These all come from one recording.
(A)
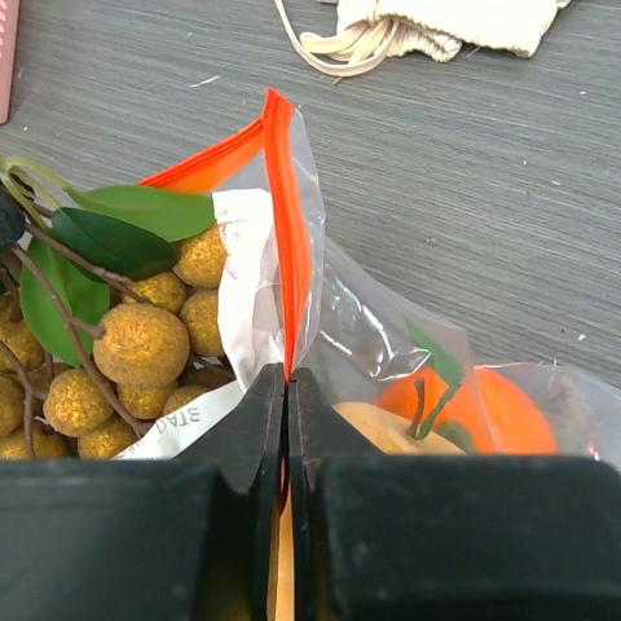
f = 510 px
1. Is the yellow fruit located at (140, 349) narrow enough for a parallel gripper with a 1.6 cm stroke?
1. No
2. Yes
1
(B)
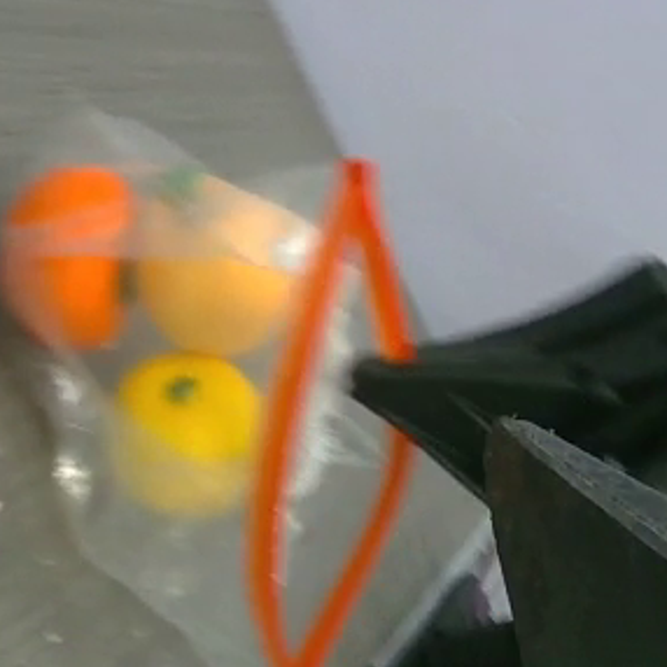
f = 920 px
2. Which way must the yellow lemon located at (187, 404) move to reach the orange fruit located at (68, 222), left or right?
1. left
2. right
1
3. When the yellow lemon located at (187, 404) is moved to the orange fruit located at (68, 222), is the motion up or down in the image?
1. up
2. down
1
